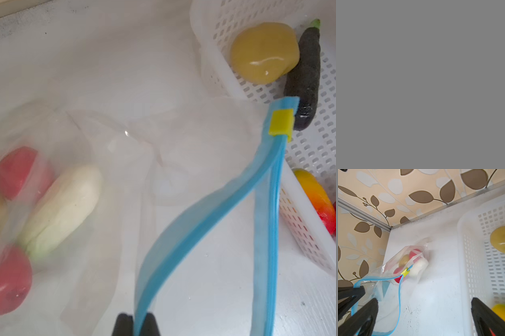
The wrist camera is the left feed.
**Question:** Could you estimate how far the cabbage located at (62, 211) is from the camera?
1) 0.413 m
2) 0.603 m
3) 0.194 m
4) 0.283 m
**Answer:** 4

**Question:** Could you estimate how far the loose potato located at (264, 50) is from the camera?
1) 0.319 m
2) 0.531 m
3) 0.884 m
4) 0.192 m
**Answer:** 1

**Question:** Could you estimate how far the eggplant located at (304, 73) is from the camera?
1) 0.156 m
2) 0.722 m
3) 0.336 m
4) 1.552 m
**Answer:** 3

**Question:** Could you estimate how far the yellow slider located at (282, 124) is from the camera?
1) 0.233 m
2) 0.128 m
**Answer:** 2

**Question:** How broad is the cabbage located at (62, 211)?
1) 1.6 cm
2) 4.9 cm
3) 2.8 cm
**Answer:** 2

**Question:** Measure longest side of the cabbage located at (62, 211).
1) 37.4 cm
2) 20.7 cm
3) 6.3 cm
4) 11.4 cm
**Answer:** 4

